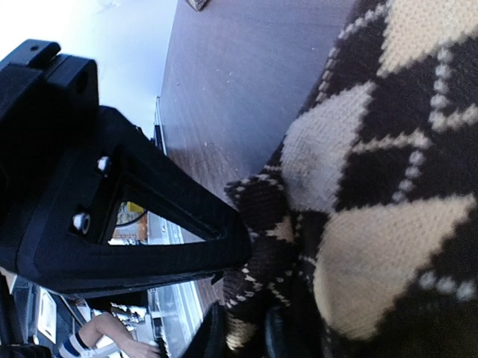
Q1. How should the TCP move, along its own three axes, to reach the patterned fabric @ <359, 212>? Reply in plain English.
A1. Estimate: 1.1 inches to the right, 2.2 inches up and 0.4 inches back.

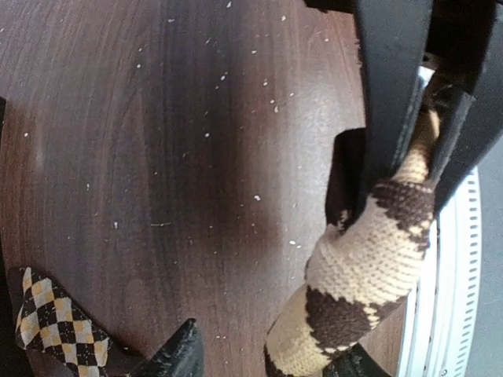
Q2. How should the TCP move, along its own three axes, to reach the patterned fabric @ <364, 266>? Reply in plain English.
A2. Estimate: 1.0 inches to the right, 1.8 inches up and 0.6 inches back.

